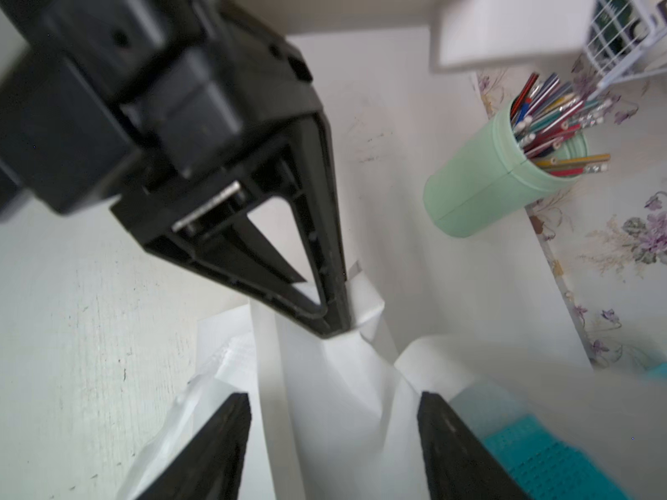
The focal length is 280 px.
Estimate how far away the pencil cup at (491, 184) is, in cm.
32.7
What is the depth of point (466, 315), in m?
0.381
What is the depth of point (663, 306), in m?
0.372
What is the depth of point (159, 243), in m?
0.086
